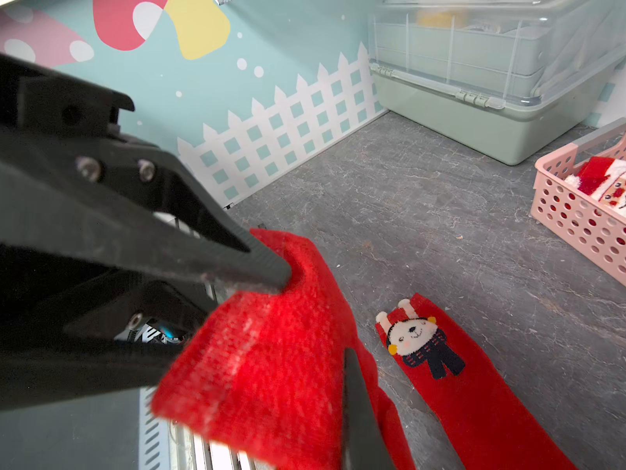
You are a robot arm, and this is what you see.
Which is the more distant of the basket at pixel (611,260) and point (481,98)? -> point (481,98)
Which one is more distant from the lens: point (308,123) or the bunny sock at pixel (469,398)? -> point (308,123)
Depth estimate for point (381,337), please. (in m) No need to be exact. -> 0.33 m
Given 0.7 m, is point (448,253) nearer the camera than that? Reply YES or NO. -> YES
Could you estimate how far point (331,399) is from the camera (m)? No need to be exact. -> 0.07 m
